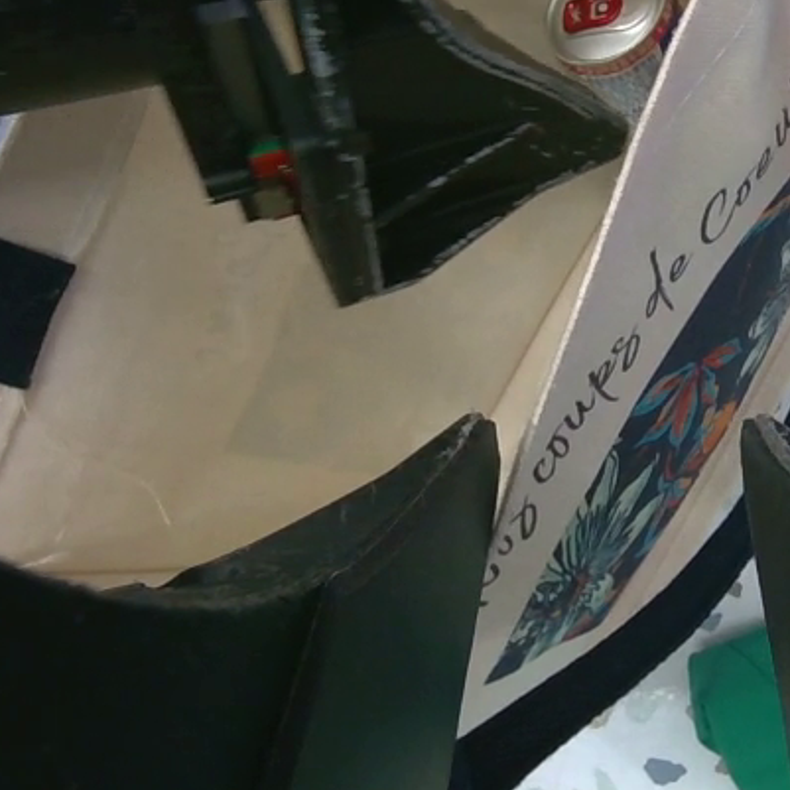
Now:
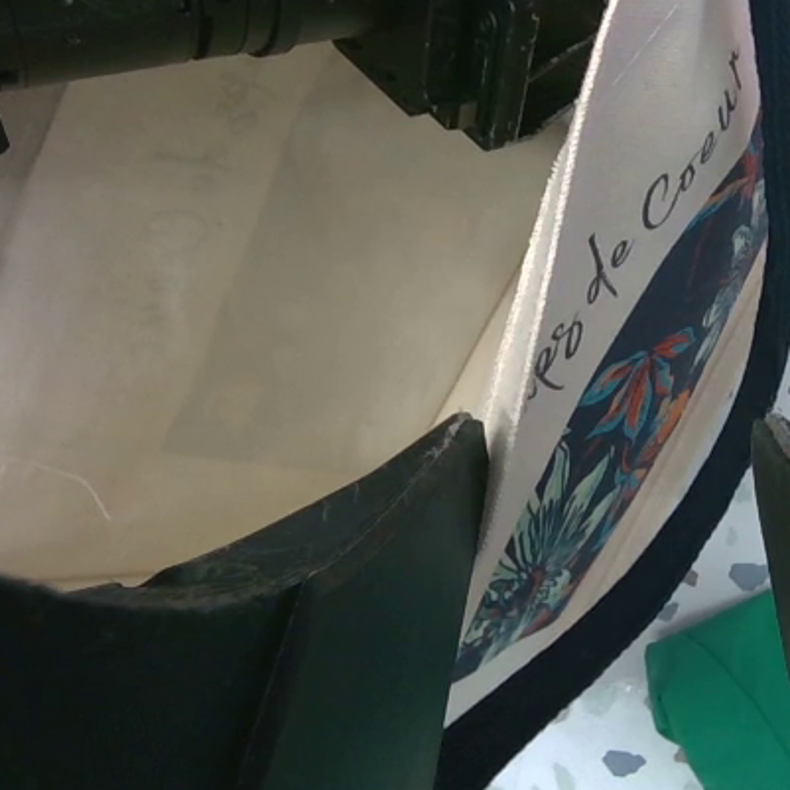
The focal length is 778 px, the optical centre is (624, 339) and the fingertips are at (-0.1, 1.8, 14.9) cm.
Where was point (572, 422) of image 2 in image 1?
[624, 431]
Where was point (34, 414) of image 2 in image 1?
[109, 416]
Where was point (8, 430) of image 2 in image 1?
[86, 430]
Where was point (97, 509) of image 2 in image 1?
[157, 509]
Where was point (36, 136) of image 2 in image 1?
[119, 154]
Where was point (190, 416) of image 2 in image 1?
[257, 415]
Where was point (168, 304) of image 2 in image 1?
[233, 311]
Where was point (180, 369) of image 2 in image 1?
[243, 373]
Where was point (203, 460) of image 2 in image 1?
[268, 457]
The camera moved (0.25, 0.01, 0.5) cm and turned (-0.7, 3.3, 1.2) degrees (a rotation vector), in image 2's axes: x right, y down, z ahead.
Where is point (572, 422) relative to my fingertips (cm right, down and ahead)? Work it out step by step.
Same point in image 1: (624, 431)
Lens distortion: small
With the camera's turn undone = (624, 431) rotated by (0.7, -3.3, -1.2) degrees = (581, 422)
Shift in x = 581 - 572 = 9 px, too small to triangulate
Depth ≈ 16.0 cm
Right of the camera = (x - centre x) × depth / focal length = (572 - 624) × 16.0 / 778 = -1.1 cm
Down from the camera = (y - centre y) × depth / focal length = (422 - 339) × 16.0 / 778 = 1.7 cm
Offset = (right, down, depth) - fingertips = (-1.1, 1.7, 16.0) - (-0.1, 1.8, 14.9) = (-1.0, -0.1, 1.1) cm
Would the fingertips close on that exact spot? maybe
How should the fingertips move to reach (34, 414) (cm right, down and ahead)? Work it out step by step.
Same point in image 1: (109, 416)
Lens distortion: too large to triangulate
Depth ≈ 22.8 cm
Right of the camera ≈ -17.6 cm
Down from the camera ≈ 2.2 cm
Offset = (right, down, depth) - fingertips = (-17.6, 2.2, 22.8) - (-0.1, 1.8, 14.9) = (-17.5, 0.4, 7.9) cm
Would the fingertips close on that exact spot? no
